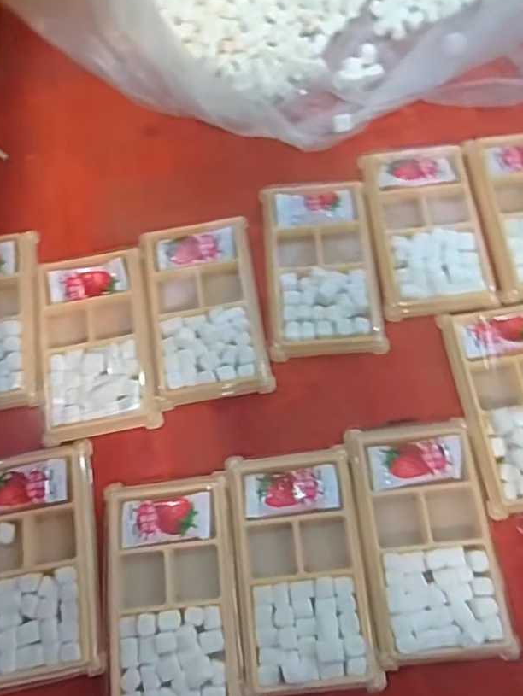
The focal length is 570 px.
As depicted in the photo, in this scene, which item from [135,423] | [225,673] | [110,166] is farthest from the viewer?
[110,166]

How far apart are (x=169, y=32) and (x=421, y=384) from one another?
333mm

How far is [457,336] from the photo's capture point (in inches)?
15.08

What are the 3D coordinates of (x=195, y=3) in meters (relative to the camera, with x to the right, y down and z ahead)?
(-0.053, -0.280, 0.460)

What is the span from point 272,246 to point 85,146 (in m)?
0.20

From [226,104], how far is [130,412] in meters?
0.23

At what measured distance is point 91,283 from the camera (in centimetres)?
41.8

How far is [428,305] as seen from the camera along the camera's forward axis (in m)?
0.40

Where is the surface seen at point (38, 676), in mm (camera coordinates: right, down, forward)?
(-129, 192, 333)

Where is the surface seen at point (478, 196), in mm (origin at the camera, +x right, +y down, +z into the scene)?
(164, -114, 422)

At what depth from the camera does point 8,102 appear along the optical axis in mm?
492

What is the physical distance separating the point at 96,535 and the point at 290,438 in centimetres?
13.8

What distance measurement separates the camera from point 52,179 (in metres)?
0.47

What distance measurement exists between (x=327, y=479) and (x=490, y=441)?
107 mm

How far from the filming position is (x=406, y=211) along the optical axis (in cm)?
41.8

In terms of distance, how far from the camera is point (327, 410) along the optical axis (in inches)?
15.16

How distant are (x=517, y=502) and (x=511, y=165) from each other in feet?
0.81

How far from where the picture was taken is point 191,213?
442 mm

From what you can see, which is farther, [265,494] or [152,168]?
[152,168]

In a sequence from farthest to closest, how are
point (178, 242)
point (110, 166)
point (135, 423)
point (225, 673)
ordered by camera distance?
point (110, 166)
point (178, 242)
point (135, 423)
point (225, 673)

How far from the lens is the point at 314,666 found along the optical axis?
0.32 meters

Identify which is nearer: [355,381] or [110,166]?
[355,381]

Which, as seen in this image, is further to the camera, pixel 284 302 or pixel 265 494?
pixel 284 302
